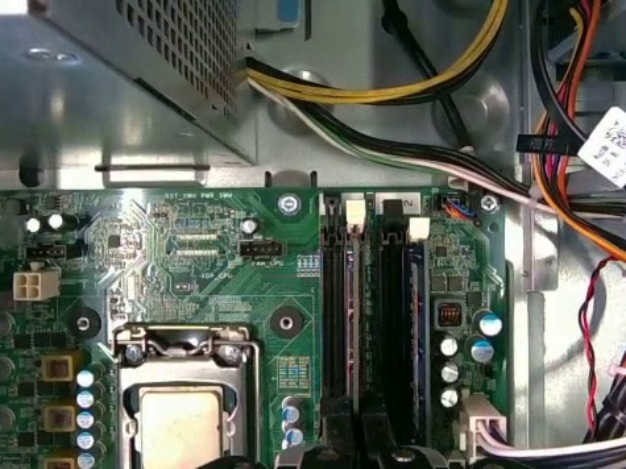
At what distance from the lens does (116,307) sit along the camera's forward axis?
0.19m

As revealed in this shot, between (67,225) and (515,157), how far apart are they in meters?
0.17

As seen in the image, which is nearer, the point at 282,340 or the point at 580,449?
the point at 580,449

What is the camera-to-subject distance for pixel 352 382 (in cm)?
17.8

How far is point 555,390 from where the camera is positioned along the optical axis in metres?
0.20

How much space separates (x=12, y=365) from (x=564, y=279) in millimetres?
209

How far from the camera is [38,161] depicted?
0.589ft

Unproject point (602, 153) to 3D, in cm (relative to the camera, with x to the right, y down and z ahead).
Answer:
(6.5, -1.8, 11.6)

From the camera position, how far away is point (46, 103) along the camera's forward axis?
0.295 feet

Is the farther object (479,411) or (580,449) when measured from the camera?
(479,411)

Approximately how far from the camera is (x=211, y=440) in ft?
0.62

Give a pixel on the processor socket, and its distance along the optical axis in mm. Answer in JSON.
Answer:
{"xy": [182, 427], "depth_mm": 189}

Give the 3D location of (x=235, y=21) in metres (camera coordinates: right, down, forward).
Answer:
(-0.024, -0.065, 0.158)

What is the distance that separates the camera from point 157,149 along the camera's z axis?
0.504ft

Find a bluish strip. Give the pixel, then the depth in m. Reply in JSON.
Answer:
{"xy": [421, 314], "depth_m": 0.174}

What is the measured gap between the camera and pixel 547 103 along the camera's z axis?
126 mm

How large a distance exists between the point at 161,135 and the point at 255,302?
0.09 metres

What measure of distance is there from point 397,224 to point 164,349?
0.09 meters

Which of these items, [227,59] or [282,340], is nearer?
[227,59]
